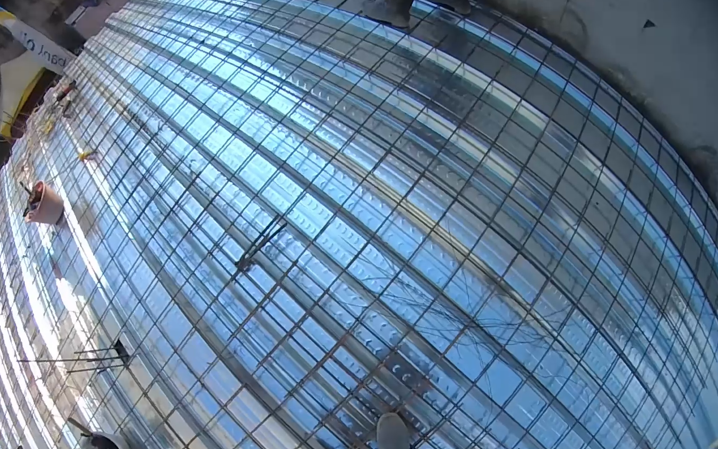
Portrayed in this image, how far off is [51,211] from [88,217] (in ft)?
0.932

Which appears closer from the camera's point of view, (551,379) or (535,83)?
(551,379)

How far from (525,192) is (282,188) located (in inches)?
36.18

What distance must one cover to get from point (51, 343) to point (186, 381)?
3.468 feet

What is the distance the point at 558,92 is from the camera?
119.5 cm

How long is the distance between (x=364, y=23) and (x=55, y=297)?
7.586 ft

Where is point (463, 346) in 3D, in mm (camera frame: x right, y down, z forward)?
(353, 384, 982)

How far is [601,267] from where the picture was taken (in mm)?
981

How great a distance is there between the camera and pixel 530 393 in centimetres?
90.9

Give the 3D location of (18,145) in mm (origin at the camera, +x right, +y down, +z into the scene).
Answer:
(-3084, -841, 1742)

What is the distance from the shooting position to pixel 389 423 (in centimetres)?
88.2

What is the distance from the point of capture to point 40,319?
1.237 meters

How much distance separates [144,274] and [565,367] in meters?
1.729

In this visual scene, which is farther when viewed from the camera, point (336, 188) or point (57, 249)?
point (57, 249)

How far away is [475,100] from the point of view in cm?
125.0

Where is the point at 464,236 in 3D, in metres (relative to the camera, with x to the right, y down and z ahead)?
(0.366, 0.038, 1.099)

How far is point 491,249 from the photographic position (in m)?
1.065

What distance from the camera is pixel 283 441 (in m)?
0.957

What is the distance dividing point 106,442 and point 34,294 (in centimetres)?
121.9

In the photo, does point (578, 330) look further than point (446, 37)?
No

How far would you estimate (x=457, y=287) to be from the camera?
1055 millimetres
